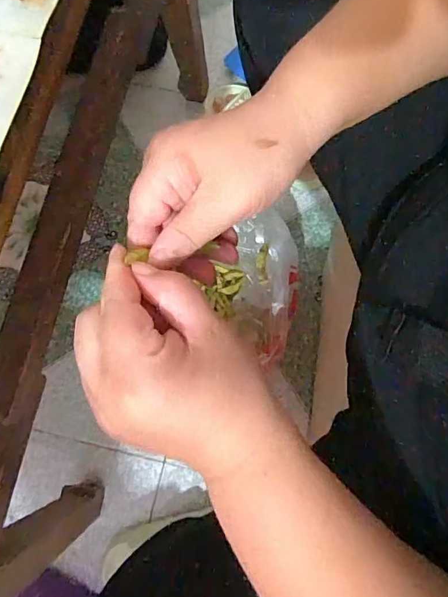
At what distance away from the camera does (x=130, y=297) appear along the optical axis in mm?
214

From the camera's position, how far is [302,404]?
2.303 ft

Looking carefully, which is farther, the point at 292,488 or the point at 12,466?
the point at 12,466

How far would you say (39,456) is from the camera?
715mm

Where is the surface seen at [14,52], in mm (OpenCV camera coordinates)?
(-113, -133, 237)

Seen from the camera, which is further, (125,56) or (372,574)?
(125,56)

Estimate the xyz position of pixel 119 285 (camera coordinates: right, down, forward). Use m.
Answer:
(-0.048, -0.007, 0.217)

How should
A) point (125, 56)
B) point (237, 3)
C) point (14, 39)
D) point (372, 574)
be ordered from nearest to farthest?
point (372, 574) < point (14, 39) < point (237, 3) < point (125, 56)

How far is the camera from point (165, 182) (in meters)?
0.221

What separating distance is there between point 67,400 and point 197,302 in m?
0.604

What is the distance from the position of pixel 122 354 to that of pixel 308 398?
0.547m

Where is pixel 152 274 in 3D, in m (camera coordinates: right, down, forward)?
(-0.034, -0.013, 0.224)

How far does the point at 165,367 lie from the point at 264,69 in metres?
0.328

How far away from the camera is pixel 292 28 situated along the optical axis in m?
0.381

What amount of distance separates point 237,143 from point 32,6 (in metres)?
0.146

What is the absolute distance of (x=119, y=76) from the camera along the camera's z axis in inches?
19.81

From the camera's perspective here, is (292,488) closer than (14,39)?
Yes

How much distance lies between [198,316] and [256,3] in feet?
1.011

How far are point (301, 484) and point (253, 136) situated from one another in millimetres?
161

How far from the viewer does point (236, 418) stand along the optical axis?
210 mm

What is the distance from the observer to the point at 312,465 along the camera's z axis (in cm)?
21.9

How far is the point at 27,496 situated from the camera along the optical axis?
0.684 m

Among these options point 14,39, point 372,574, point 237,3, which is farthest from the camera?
point 237,3
